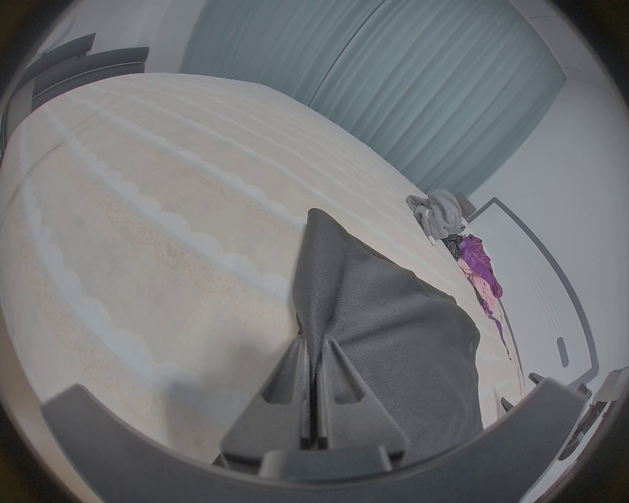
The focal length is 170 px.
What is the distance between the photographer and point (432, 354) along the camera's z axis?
13.6cm

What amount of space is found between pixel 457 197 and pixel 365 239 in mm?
1798

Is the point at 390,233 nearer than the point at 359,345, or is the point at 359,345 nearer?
the point at 359,345

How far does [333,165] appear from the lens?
0.324 metres

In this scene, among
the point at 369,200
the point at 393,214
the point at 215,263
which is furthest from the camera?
the point at 393,214

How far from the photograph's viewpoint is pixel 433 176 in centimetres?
130.1

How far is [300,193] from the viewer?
0.645 ft

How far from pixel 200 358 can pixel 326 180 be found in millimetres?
261

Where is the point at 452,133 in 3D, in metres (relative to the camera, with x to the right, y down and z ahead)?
(1.167, -0.993, 0.984)

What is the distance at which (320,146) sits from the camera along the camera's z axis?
0.370 m

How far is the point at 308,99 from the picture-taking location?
1.115 metres

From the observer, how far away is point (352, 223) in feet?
0.717

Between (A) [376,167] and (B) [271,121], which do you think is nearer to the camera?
(B) [271,121]

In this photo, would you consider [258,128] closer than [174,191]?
No

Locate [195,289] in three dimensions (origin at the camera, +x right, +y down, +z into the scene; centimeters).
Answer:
(-6.8, 2.2, 8.5)

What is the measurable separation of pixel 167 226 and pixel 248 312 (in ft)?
0.267

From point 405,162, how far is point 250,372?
67.39 inches

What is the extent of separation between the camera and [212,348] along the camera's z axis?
0.238 feet

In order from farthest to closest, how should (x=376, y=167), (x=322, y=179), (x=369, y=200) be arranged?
(x=376, y=167)
(x=369, y=200)
(x=322, y=179)

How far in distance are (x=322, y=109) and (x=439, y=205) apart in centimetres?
131.9

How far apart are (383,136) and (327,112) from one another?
513 mm

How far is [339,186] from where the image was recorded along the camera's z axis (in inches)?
10.63

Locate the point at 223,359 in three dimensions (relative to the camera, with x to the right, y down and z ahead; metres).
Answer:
(-0.046, 0.056, 0.073)
